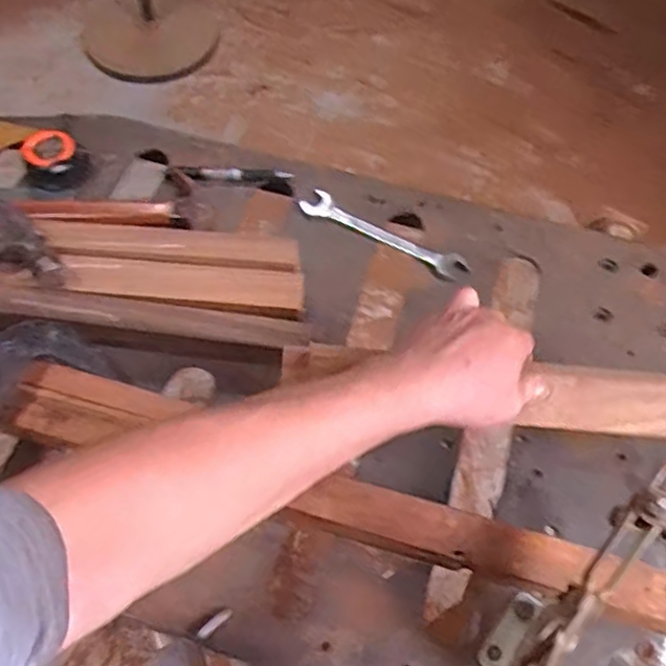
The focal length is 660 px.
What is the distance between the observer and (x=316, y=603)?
0.517 m

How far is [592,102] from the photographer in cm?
189.7

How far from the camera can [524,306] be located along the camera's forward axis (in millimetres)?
663

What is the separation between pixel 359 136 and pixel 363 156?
76 millimetres

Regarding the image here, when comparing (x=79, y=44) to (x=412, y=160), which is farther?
(x=79, y=44)

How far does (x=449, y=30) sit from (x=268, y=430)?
2.000m

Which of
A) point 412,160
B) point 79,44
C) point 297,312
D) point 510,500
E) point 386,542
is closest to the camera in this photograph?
point 386,542

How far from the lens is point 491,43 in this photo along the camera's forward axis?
2020 mm

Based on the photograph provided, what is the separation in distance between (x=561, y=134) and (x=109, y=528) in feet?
6.060

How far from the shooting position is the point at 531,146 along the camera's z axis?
1858 mm

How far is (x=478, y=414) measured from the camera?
415 millimetres

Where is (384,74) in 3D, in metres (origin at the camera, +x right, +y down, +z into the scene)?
(0.148, -0.744, 1.985)

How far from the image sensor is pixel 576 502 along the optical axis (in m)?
0.571

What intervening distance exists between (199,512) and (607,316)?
0.496m

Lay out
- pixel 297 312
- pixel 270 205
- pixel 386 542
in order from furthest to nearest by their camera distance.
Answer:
pixel 270 205
pixel 297 312
pixel 386 542

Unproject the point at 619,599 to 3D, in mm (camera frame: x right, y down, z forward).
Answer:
(214, 199, 484)

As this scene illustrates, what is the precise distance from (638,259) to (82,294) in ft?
1.832

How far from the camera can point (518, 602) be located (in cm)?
51.9

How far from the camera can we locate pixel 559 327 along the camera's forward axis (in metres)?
0.659

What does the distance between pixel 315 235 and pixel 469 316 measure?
11.13 inches

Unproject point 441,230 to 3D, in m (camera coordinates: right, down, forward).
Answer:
(0.113, -0.105, 0.703)

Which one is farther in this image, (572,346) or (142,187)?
(142,187)

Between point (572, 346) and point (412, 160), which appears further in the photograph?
point (412, 160)
